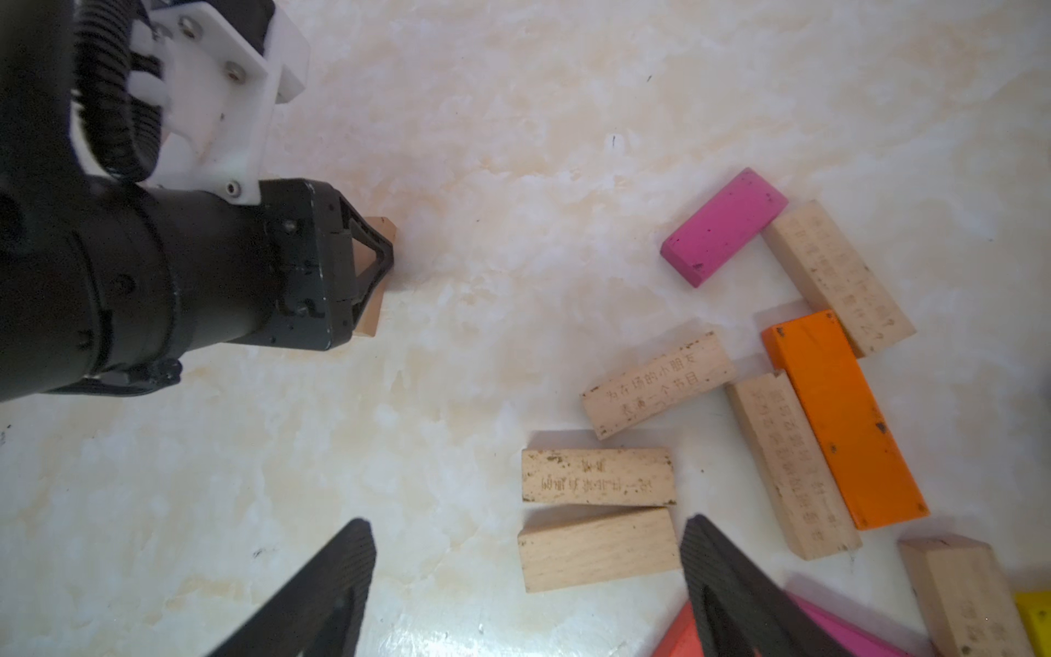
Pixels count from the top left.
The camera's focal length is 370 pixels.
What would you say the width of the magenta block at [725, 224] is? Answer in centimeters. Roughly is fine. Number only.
3
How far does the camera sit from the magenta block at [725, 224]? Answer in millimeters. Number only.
198
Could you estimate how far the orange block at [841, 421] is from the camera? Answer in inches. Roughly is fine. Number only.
7
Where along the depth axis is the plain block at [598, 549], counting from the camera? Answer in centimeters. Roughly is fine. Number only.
18
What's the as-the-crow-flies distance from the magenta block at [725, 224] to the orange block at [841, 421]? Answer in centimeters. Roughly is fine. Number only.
10
